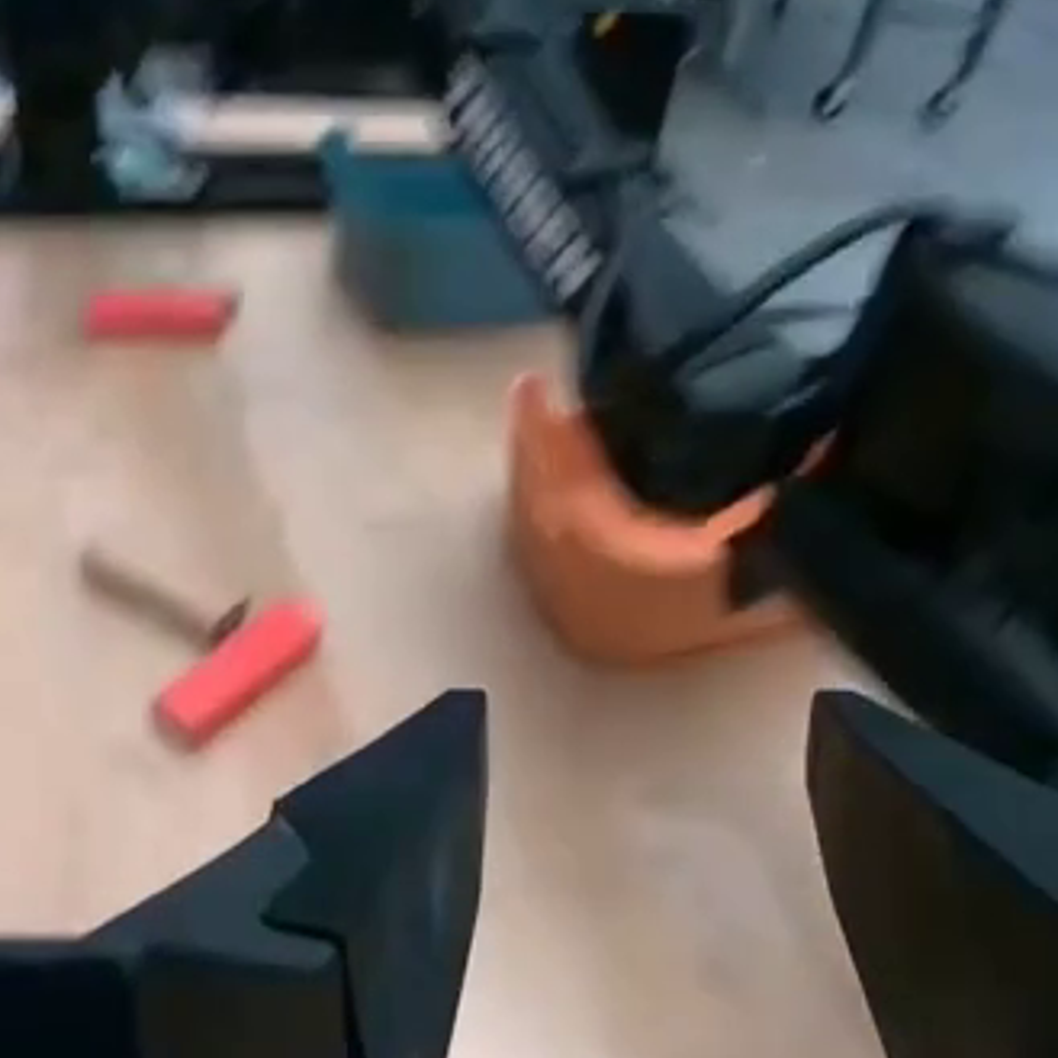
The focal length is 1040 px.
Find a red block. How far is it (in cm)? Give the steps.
Pixel: (271, 647)
Endpoints: (165, 732), (311, 611)
Size in the image = √((311 - 165)² + (732 - 611)²) = 190 px
Actual size ≈ 7.8 cm
Depth = focal length · actual size / size in the image = 1040 · 7.8 / 190 = 42.7 cm
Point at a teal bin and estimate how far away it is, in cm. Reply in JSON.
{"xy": [429, 268], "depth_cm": 62.3}
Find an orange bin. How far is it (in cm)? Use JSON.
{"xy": [622, 567], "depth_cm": 43.3}
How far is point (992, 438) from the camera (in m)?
0.271
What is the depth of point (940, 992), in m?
0.078
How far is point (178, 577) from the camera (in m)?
0.471
